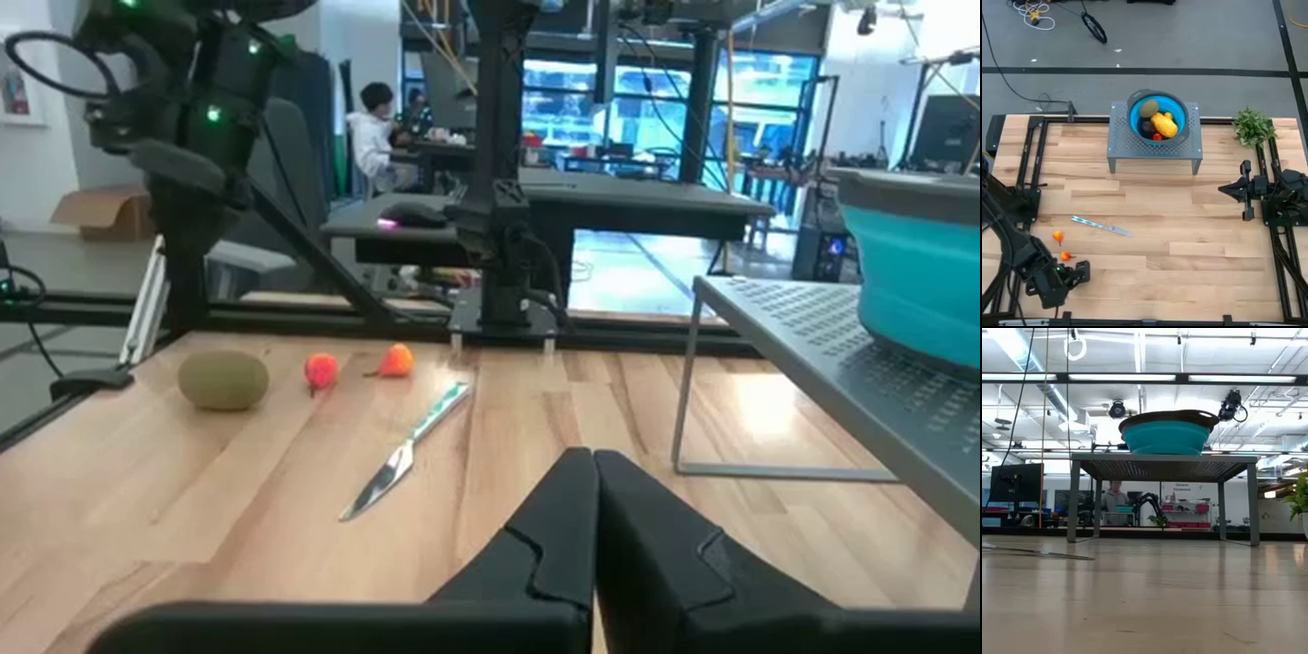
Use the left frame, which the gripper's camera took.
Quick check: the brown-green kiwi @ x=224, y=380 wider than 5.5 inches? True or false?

False

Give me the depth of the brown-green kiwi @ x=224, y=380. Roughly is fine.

0.54 meters

